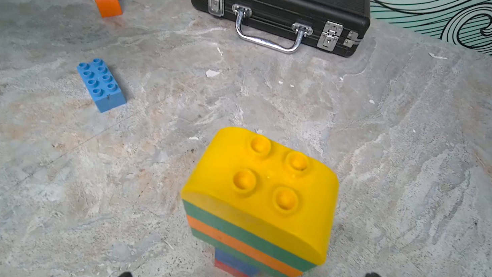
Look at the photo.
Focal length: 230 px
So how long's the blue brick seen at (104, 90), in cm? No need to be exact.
7 centimeters
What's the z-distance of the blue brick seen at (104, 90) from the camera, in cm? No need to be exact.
27 centimeters
